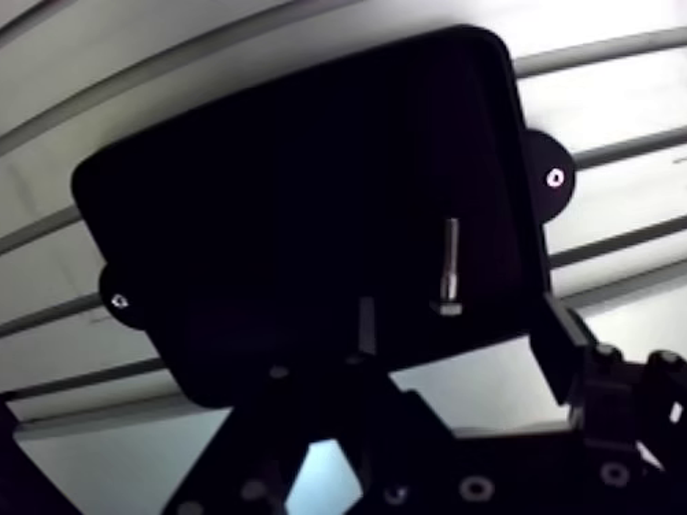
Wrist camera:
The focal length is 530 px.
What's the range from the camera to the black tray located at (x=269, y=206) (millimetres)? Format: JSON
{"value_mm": 224}
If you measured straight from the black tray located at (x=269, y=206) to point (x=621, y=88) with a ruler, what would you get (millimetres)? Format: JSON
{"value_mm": 169}
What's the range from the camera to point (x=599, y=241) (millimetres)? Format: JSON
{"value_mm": 249}
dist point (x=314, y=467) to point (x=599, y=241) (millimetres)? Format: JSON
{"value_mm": 216}
